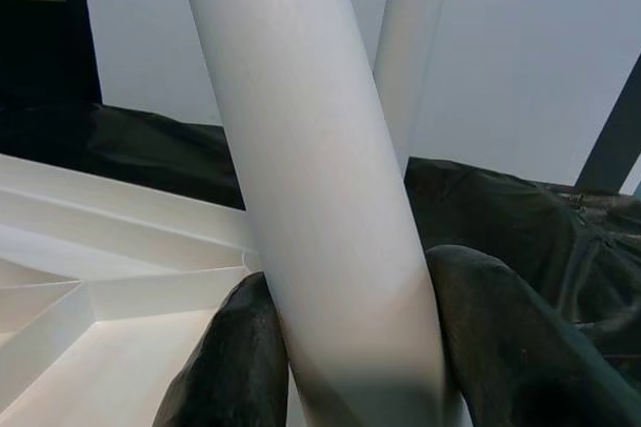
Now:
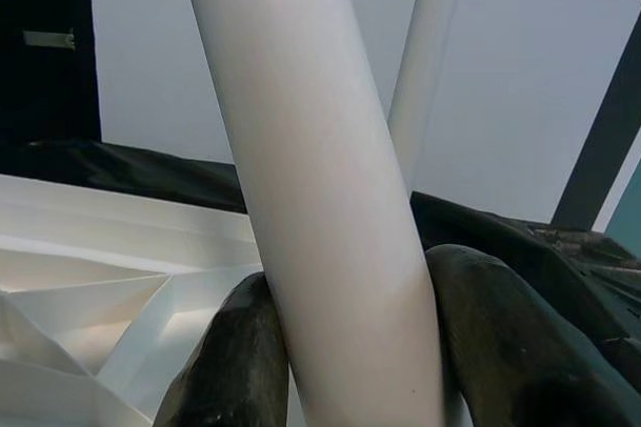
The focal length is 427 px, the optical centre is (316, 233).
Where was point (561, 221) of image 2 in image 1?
[587, 182]
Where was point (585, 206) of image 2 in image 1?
[616, 164]
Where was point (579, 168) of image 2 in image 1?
[611, 122]
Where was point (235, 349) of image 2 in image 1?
on the gripper
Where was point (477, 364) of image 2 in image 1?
on the gripper
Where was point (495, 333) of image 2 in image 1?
on the gripper
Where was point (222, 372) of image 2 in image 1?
on the gripper
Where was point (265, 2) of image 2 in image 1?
moved
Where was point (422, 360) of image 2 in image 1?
moved
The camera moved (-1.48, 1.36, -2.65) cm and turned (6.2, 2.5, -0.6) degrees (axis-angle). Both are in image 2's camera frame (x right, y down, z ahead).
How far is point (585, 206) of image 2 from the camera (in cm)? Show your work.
In image 1: (616, 164)
Lens distortion: small
With the camera's turn undone = (616, 164) rotated by (-6.2, -2.5, 0.6) degrees = (586, 215)
Disparity in y = 215 - 206 = 9 px, too small to triangulate
Estimated depth ≈ 66.4 cm
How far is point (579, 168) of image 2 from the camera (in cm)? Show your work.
In image 1: (611, 122)
Lens distortion: small
With the camera's turn undone = (611, 122) rotated by (-6.2, -2.5, 0.6) degrees = (579, 175)
Disparity in y = 175 - 168 = 7 px, too small to triangulate
Estimated depth ≈ 64.5 cm
